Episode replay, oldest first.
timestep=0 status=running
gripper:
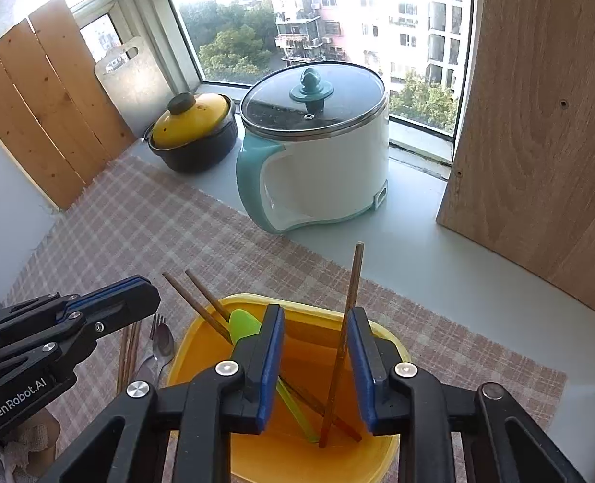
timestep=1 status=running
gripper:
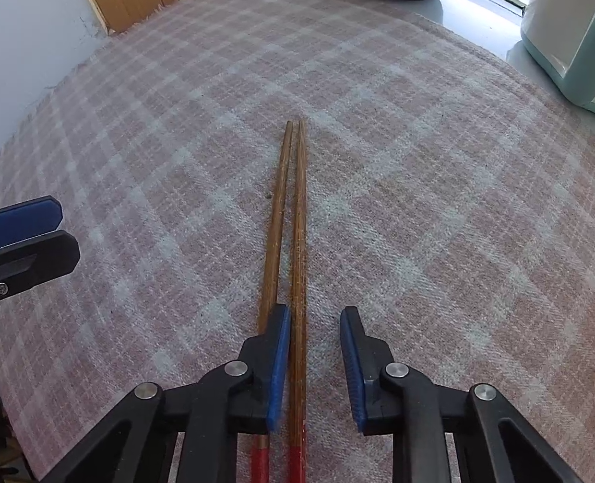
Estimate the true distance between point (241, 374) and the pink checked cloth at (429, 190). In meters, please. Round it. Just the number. 0.13
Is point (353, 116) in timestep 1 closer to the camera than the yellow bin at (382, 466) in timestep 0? no
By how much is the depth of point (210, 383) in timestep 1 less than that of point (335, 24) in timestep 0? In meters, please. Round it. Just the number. 0.29
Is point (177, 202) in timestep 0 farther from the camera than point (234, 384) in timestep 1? yes
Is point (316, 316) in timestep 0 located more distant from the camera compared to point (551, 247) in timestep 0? no
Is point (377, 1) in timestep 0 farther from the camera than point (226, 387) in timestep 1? yes
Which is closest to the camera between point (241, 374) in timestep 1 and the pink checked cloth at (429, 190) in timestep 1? point (241, 374) in timestep 1
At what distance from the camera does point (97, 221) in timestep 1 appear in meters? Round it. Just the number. 0.17
